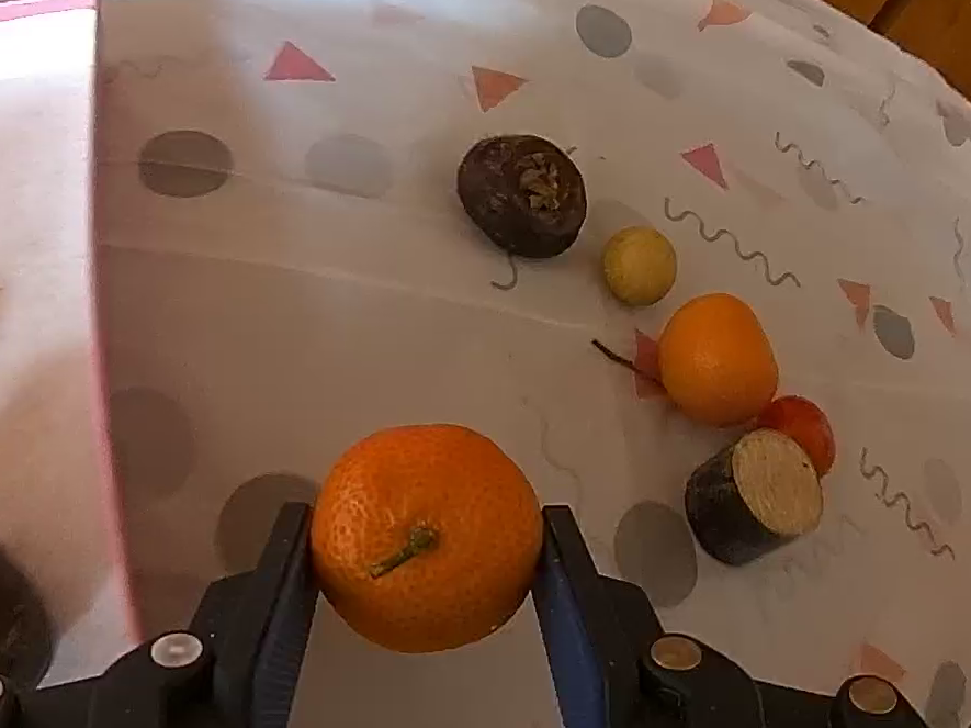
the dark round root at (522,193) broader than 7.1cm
No.

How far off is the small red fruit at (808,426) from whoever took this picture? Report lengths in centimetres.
18.6cm.

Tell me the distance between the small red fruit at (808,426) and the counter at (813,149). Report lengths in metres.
0.208m.

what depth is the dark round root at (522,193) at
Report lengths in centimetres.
20.5cm.

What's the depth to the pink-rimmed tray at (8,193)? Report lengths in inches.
6.9in.

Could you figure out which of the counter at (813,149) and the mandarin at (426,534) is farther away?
The counter.

